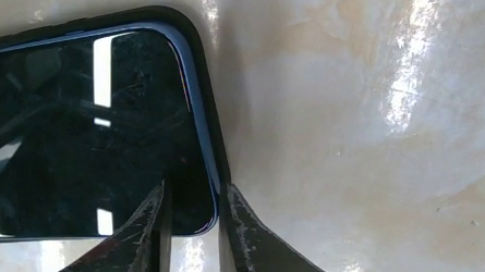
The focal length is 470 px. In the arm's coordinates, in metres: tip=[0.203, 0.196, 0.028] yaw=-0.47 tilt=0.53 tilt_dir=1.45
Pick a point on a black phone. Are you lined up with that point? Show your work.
Black phone: pixel (7, 138)
Spot straight below the gripper: (203, 176)
Offset right in the image ≈ -0.070 m
Offset up in the image ≈ 0.008 m
Image right, in the arm's axes = (cos(yaw), sin(yaw)) = (cos(-0.47), sin(-0.47)) = (0.892, -0.453)
Image up, in the arm's axes = (-sin(yaw), cos(yaw)) = (0.453, 0.892)
Move = offset right · image right + offset up · image up = -0.070 · (0.892, -0.453) + 0.008 · (0.453, 0.892) = (-0.059, 0.039) m
New position = tip + move = (0.203, 0.196) + (-0.059, 0.039) = (0.144, 0.235) m
Distance to move = √((-0.059)² + 0.039²) = 0.071 m
Lined up (within 0.02 m)? 0.071 ≥ 0.02, so no
